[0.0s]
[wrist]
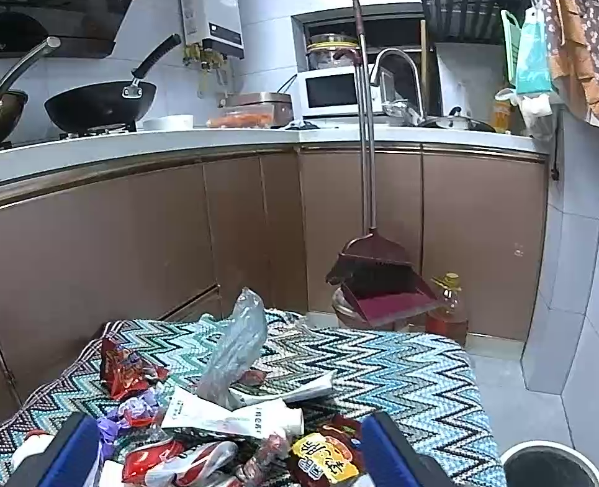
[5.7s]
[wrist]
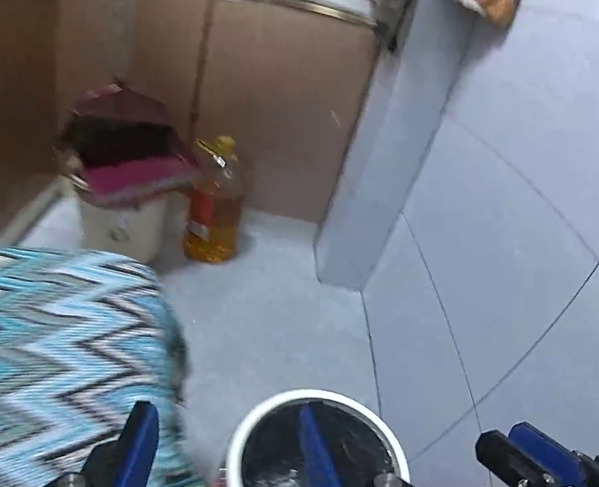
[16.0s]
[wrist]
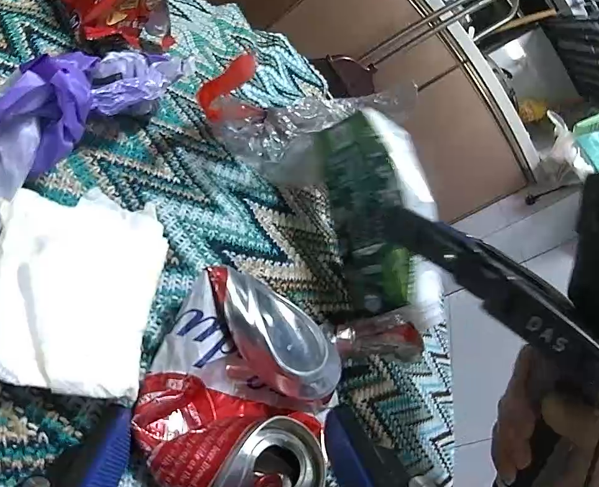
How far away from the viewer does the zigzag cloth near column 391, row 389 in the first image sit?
~0.42 meters.

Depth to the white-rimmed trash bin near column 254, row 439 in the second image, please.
~0.45 meters.

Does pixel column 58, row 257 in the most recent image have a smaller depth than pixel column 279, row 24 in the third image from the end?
Yes.

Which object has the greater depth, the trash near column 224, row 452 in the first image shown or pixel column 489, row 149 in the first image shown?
Pixel column 489, row 149 in the first image shown.

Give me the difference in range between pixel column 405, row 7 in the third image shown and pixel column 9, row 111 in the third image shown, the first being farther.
~0.91 meters.

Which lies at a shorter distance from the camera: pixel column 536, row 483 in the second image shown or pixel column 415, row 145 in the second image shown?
Pixel column 536, row 483 in the second image shown.

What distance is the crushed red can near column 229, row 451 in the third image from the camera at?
~0.10 meters.

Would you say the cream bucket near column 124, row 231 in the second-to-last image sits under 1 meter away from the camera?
Yes.

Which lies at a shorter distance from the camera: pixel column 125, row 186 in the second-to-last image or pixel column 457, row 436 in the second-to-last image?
Pixel column 457, row 436 in the second-to-last image.

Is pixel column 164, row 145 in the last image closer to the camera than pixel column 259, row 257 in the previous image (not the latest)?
Yes.

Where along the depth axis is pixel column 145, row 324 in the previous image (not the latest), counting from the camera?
~0.26 meters.

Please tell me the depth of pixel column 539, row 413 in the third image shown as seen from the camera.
~0.17 meters.

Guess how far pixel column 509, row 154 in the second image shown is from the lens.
~0.59 meters.

